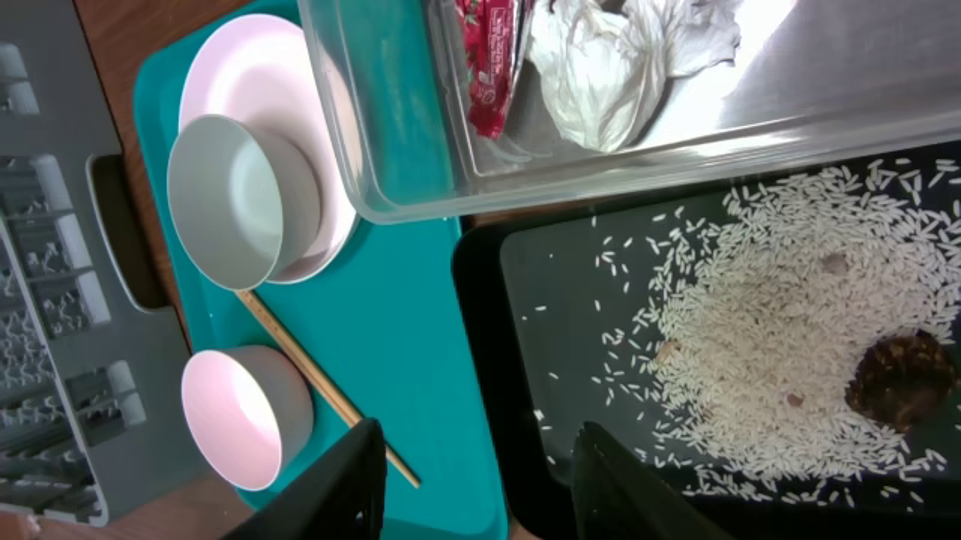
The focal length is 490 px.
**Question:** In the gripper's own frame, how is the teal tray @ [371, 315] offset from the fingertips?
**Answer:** 7.8 centimetres left; 10.8 centimetres down; 23.7 centimetres forward

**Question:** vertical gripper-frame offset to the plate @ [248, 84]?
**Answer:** 4.6 centimetres up

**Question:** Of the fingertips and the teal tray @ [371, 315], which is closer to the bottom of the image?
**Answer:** The fingertips

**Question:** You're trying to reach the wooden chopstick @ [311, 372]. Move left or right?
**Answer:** Left

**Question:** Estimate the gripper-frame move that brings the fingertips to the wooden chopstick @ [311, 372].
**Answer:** 13.4 centimetres left; 16.7 centimetres down; 24.7 centimetres forward

